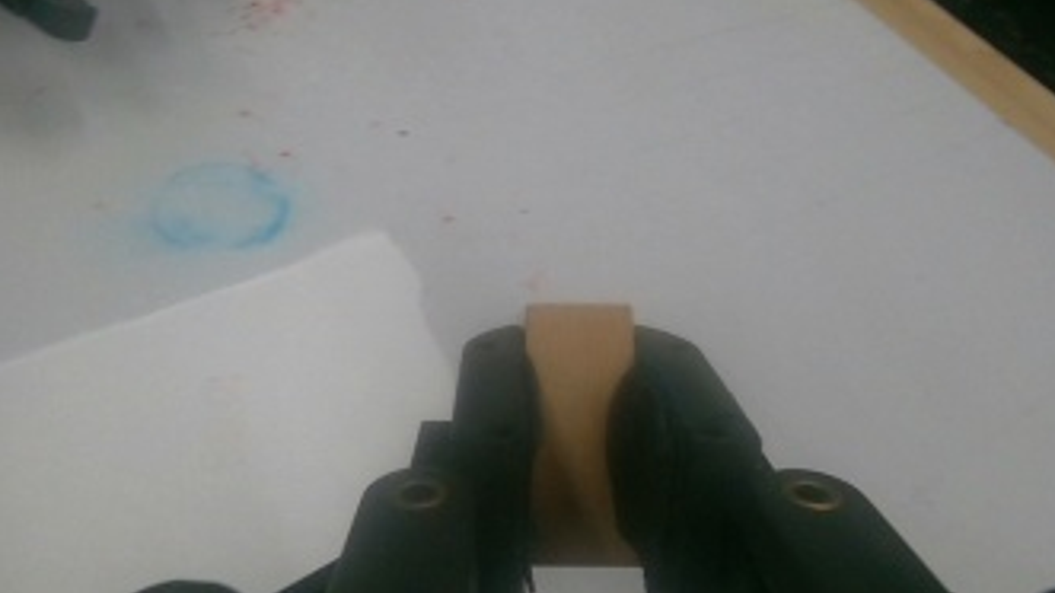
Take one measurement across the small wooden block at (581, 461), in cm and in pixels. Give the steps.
Actual span ≈ 3.5 cm
Edges: (579, 306), (583, 562)
Apparent span = √((583 − 579)² + (562 − 306)²) = 256 px
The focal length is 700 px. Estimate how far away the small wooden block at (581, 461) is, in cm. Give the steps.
Depth = focal length × actual span / apparent span = 700 × 3.5 / 256 = 9.6 cm
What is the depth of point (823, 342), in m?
0.269
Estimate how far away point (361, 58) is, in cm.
31.6
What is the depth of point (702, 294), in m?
0.272
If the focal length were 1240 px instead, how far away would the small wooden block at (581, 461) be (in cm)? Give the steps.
Depth = focal length × actual span / apparent span = 1240 × 3.5 / 256 = 17.0 cm
